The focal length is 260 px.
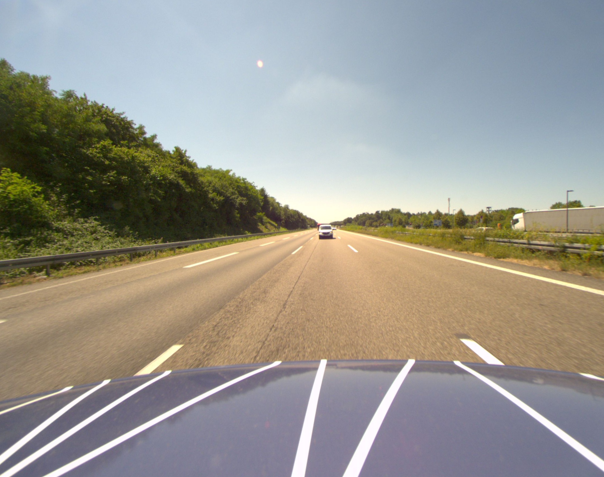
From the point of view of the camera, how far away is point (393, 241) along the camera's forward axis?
2446 cm

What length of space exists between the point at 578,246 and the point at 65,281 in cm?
1741

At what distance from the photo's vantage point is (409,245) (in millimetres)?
18864

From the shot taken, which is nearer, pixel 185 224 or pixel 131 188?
pixel 131 188

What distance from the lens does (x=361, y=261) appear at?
11.7 metres

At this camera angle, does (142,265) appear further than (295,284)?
Yes

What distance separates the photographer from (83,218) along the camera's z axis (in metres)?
18.0

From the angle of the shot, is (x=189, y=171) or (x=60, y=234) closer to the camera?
(x=60, y=234)

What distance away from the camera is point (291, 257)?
48.4ft

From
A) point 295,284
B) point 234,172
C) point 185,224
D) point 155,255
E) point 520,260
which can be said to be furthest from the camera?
point 234,172

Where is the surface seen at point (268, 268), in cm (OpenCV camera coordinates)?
(-134, 123, 1110)

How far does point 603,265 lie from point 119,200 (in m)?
25.9

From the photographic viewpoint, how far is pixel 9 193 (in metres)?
13.1

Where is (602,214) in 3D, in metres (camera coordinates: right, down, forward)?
(33.47, -2.67, 25.85)

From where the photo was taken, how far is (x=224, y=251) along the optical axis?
1967 cm

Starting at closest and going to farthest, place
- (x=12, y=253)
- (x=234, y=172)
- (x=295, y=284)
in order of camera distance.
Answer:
(x=295, y=284), (x=12, y=253), (x=234, y=172)

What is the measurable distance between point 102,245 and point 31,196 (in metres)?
3.93

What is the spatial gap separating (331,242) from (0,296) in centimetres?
2146

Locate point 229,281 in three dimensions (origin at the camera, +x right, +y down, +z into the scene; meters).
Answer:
(-2.24, 1.37, 8.52)

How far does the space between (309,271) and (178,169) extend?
2400cm

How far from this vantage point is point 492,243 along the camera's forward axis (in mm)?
11991

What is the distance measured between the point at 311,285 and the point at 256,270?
12.4ft

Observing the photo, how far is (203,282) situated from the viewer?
8.54 metres
